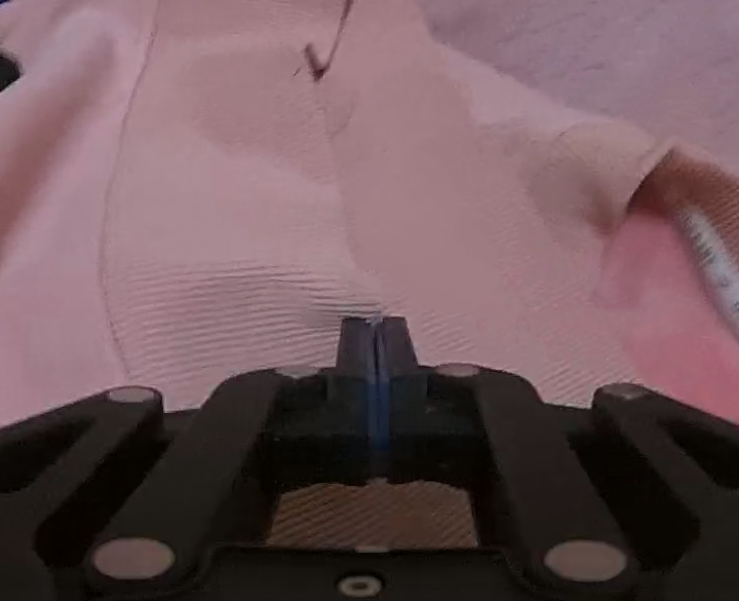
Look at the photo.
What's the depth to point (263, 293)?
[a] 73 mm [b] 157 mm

[b] 157 mm

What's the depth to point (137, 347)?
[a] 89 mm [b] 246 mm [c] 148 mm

[c] 148 mm

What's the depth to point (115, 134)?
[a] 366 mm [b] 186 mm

[b] 186 mm

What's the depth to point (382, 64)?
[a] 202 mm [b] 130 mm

[a] 202 mm

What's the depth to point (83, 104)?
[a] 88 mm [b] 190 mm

[b] 190 mm

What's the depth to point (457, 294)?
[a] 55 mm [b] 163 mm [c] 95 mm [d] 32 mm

[b] 163 mm

